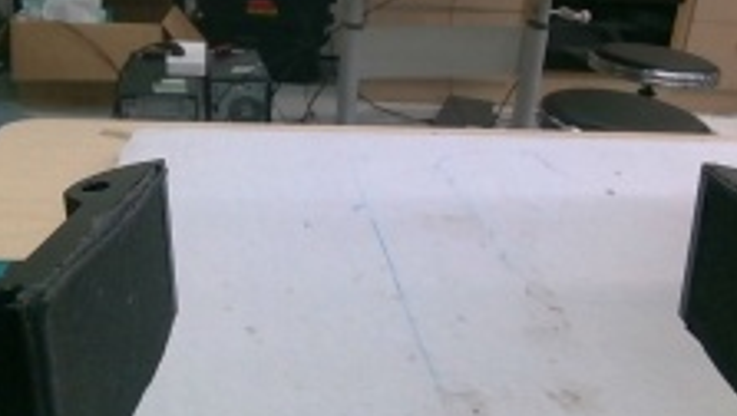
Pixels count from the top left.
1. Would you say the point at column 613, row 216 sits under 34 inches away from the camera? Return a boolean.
true
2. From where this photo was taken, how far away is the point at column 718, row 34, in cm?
282.5 centimeters
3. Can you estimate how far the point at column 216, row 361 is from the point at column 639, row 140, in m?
0.366 meters
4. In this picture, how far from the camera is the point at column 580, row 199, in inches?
15.7 inches
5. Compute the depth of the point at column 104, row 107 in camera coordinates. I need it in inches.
94.4 inches
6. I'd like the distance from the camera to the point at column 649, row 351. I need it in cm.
27.2 centimeters
